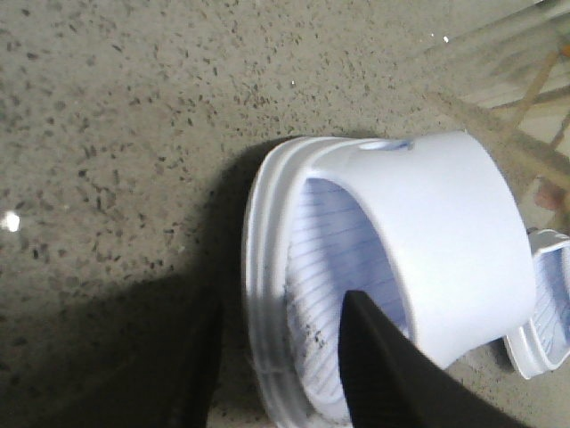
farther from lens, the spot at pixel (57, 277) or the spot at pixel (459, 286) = the spot at pixel (459, 286)
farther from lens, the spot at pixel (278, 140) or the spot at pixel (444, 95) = the spot at pixel (444, 95)
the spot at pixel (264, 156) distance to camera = 167 mm
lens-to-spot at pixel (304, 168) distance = 146 mm
